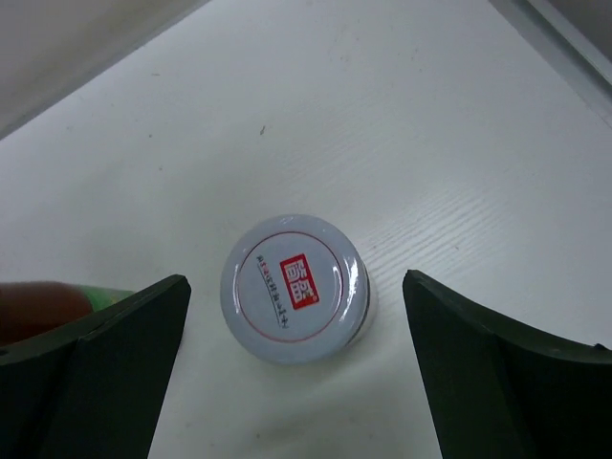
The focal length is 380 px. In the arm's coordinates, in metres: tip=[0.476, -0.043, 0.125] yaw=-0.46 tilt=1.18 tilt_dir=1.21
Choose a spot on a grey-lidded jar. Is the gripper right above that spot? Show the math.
Grey-lidded jar: at (298, 296)
Going straight down, the gripper lands at: (296, 282)
Offset right in the picture ≈ 0.001 m
Offset up in the picture ≈ -0.006 m
Picture right, in the arm's axes = (cos(yaw), sin(yaw)) = (cos(-0.46), sin(-0.46)) = (0.896, -0.444)
Picture up, in the arm's axes = (-sin(yaw), cos(yaw)) = (0.444, 0.896)
Move = offset right × picture right + offset up × picture up = 0.001 × (0.896, -0.444) + (-0.006) × (0.444, 0.896) = (-0.002, -0.006) m
Target = tip + move = (0.476, -0.043) + (-0.002, -0.006) = (0.474, -0.049) m
Length of the move = √((-0.002)² + (-0.006)²) = 0.006 m
Lined up (within 0.02 m)? 0.006 < 0.02, so yes
